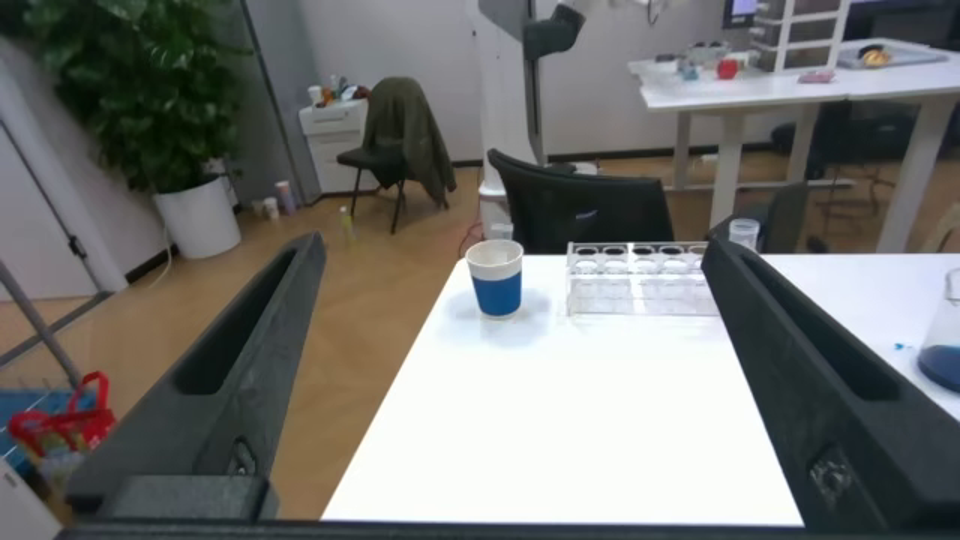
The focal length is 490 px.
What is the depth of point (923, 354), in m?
0.484
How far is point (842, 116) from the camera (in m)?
2.687
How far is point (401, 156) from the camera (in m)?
2.715
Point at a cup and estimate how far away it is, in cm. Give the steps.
Position in the image: (495, 257)
Edge pixels: (494, 240), (494, 315)
Size in the image = 315 − 240 = 75 px
Actual size ≈ 10.4 cm
Depth = focal length × actual size ÷ size in the image = 490 × 10.4 ÷ 75 = 67.9 cm
